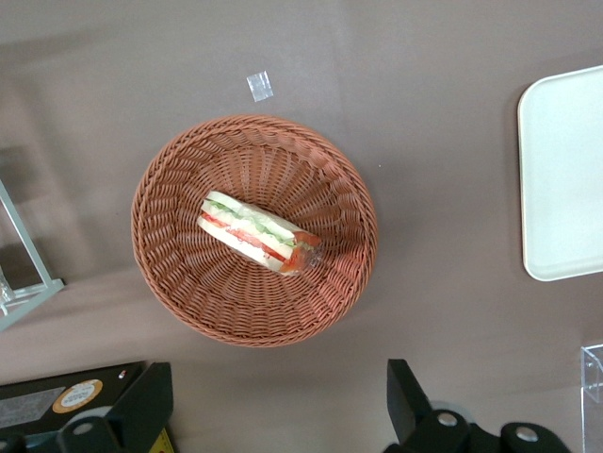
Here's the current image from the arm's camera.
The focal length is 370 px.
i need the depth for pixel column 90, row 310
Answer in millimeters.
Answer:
541 mm
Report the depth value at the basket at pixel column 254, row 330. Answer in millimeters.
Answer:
493 mm
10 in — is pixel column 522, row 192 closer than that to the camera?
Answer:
nope
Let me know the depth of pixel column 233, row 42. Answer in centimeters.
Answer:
42.4 cm
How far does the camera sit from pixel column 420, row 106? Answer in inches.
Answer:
17.4 in
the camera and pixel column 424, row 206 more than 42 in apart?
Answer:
nope
